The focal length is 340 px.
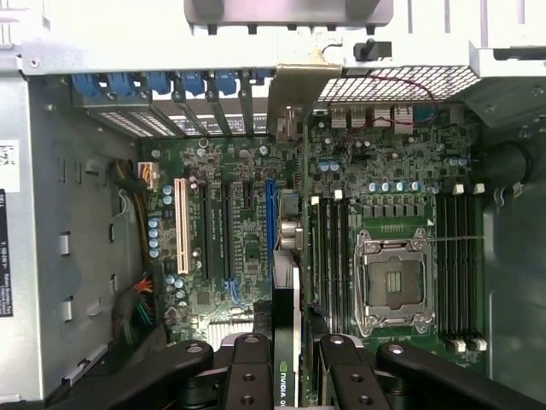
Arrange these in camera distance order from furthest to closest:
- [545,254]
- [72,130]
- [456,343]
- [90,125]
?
[456,343] > [545,254] > [90,125] > [72,130]

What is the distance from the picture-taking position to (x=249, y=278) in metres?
0.319

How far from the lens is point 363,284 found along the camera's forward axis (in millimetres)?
321

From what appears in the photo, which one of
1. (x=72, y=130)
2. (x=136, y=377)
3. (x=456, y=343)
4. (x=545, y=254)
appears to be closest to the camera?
(x=136, y=377)

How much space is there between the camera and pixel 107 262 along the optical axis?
0.247m

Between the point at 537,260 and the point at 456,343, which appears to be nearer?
the point at 537,260

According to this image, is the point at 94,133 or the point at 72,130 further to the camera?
the point at 94,133

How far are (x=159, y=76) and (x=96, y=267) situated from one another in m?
0.136

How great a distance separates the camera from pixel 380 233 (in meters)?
0.322

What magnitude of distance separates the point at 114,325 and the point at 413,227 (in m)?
0.273

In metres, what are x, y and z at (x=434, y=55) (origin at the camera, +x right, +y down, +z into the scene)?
(0.083, -0.078, 0.170)

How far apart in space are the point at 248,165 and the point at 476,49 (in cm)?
19.6

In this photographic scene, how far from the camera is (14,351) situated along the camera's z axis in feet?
0.553

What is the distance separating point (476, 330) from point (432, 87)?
23.6cm

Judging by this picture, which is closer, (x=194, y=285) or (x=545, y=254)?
(x=545, y=254)

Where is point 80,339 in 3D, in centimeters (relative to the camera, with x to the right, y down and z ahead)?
(-11.9, 8.1, 20.6)

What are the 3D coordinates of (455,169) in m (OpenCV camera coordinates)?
(0.178, -0.038, 0.324)

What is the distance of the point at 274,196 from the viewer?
31.6 cm

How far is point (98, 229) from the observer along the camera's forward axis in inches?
9.33

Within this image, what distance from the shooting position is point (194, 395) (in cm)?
9.2

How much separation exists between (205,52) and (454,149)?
0.265 meters

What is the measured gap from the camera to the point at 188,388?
9.2 cm

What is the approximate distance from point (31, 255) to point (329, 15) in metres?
0.326
